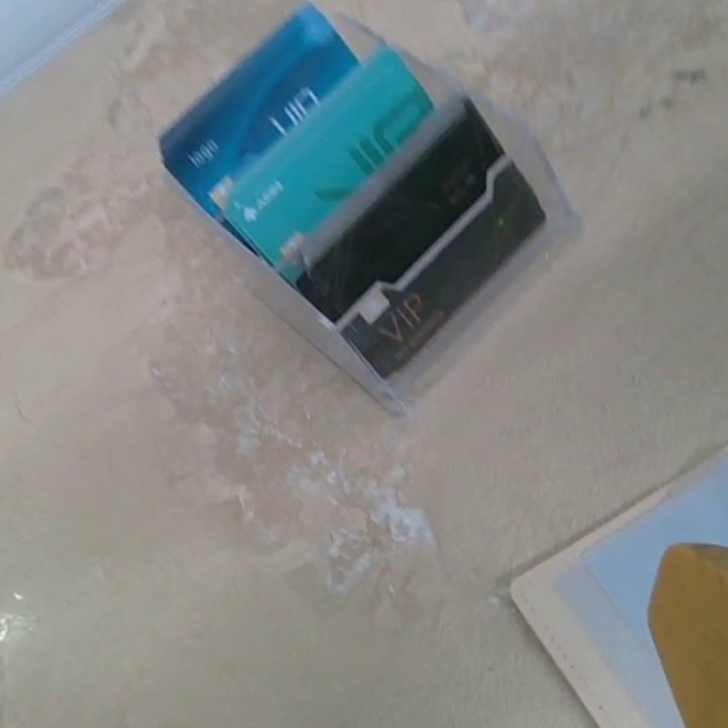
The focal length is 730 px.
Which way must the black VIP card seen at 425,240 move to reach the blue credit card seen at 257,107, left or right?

Left

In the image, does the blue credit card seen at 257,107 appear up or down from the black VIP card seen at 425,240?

Up

